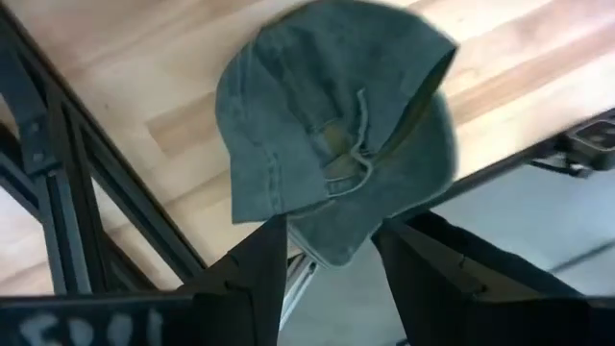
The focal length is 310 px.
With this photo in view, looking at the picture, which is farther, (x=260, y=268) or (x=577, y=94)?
(x=577, y=94)

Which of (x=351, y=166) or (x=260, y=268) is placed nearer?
(x=260, y=268)

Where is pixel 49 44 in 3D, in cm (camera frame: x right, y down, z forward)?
(-16.6, -8.4, 19.6)

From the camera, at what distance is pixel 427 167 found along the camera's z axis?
0.877 ft

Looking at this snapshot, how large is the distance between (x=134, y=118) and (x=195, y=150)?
4.9 centimetres

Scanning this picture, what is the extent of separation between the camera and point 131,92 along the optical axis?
22.0 cm

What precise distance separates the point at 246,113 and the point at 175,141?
6.1cm

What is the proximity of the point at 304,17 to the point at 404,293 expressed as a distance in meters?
0.197

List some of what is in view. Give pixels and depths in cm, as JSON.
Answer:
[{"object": "olive-green hat", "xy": [336, 126], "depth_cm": 25.7}]

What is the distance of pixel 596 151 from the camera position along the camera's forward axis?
0.949 feet

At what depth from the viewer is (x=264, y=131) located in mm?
242

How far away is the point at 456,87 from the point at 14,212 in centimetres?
37.6

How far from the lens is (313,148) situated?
0.256m

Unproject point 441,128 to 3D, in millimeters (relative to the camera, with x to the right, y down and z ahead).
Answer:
(108, -40, 256)

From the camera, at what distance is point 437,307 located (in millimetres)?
70

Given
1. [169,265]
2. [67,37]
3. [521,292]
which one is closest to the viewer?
[521,292]

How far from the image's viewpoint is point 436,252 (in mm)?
79

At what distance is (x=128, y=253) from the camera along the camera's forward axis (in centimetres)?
27.9
